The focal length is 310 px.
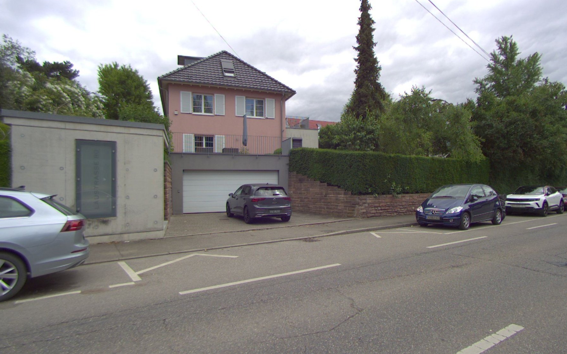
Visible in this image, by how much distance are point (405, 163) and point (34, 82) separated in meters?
23.1

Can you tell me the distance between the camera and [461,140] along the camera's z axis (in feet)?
58.8

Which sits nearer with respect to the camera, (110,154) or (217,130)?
(110,154)

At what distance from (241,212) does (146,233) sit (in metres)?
4.11

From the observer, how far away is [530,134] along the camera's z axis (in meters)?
19.3

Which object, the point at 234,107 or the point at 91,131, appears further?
the point at 234,107

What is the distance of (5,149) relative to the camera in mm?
6986

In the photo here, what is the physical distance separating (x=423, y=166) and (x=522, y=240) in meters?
8.12

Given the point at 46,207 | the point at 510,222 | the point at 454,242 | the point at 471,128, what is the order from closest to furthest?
the point at 46,207 → the point at 454,242 → the point at 510,222 → the point at 471,128

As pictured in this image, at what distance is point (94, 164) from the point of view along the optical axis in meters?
7.96

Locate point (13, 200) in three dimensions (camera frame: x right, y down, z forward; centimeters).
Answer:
(-386, 33, 459)

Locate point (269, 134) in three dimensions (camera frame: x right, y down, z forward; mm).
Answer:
(-1021, -3041, 23674)

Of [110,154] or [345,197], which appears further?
[345,197]

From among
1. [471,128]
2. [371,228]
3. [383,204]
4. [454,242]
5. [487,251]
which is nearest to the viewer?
[487,251]

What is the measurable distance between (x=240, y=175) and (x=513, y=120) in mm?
16329

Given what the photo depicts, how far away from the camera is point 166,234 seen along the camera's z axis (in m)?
8.91

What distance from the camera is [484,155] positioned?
1925 cm

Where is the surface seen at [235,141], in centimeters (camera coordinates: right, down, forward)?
(-347, -248, 2284)

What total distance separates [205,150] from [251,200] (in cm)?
559

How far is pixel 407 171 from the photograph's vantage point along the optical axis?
15042 millimetres

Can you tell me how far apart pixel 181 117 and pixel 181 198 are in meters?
7.94

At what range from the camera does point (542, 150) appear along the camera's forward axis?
20.7 metres

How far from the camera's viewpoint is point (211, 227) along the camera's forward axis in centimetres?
1011
